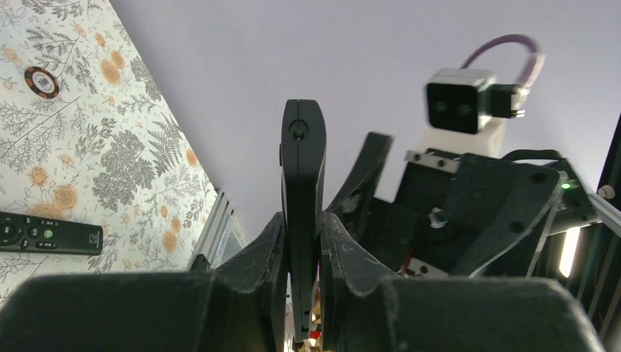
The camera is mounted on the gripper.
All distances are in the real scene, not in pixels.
Prompt: Estimate the distance that separates the spot at (72, 128) and the spot at (589, 57).
Response: 0.916 m

Prompt: Is the spot at (589, 57) less than 1 m from the camera? Yes or no?
Response: Yes

Prompt: Does the gap between the lens and the spot at (534, 99) exceed 1 m? Yes or no?
Response: No

